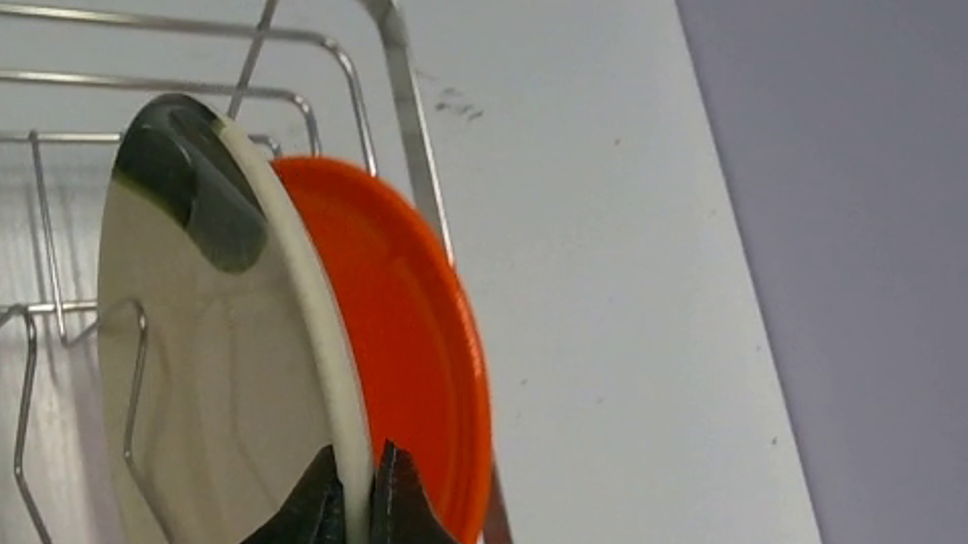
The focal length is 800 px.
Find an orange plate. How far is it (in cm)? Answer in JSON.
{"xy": [398, 289], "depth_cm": 19.8}
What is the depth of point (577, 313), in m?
0.39
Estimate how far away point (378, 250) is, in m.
0.20
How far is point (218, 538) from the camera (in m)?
0.21
